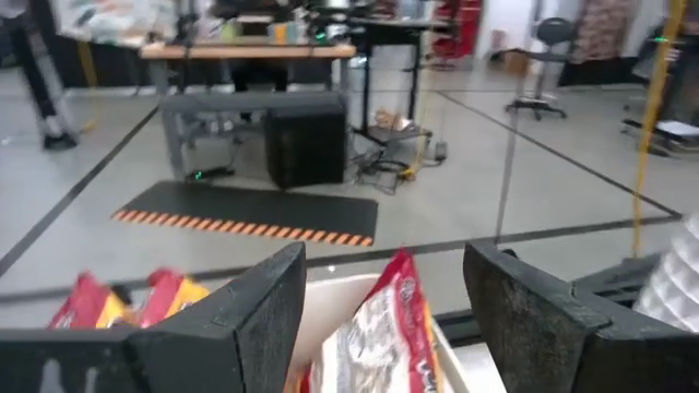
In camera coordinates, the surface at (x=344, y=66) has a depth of 7.6 feet.
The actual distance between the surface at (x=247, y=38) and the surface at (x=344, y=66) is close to 2.2 feet.
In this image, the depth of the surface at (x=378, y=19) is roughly 7.9 feet.
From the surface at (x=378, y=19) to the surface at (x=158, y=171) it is 6.1 feet.
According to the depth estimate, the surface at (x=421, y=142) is 9.9 feet from the camera.
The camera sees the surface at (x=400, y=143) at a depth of 9.9 feet.
